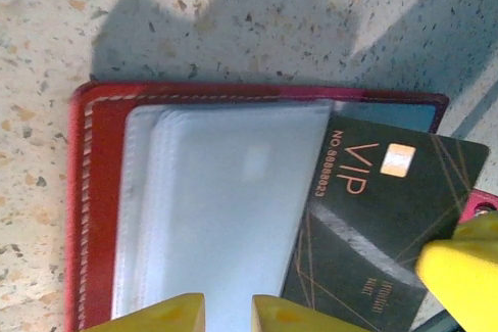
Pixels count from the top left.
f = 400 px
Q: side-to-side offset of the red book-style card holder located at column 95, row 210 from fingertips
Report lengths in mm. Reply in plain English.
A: The arm's lateral step to align the jaws with the red book-style card holder located at column 95, row 210 is 32 millimetres to the left.
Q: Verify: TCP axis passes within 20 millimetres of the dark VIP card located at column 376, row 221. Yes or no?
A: No
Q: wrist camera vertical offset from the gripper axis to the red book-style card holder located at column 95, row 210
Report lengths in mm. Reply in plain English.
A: In the gripper frame, the vertical correction needed to align with the red book-style card holder located at column 95, row 210 is 21 millimetres up.
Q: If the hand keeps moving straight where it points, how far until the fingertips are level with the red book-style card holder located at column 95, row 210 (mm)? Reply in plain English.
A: Measured along the approach axis, the fingertips are short of the red book-style card holder located at column 95, row 210 by 11 millimetres.
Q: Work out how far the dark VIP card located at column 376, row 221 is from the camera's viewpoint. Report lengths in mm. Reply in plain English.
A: The dark VIP card located at column 376, row 221 appears at a camera distance of 139 millimetres.
